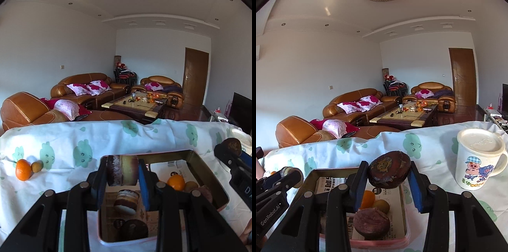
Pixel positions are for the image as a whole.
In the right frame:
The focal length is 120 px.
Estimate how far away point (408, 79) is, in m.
4.01
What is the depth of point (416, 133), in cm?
28.9
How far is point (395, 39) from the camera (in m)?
3.51
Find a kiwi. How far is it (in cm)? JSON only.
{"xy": [381, 205], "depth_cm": 16.4}
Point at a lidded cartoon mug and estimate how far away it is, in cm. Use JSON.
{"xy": [480, 159], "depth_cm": 13.5}
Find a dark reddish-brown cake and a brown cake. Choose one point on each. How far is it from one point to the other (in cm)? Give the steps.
Dark reddish-brown cake: at (389, 169), depth: about 9.9 cm
Brown cake: at (372, 220), depth: about 11.7 cm
Gap across the image: about 7.8 cm
Depth gap = 11.7 - 9.9 = 1.8 cm
Total distance = sqrt(gap across the image^2 + depth gap^2) = sqrt(7.8^2 + 1.8^2) = 8.0 cm
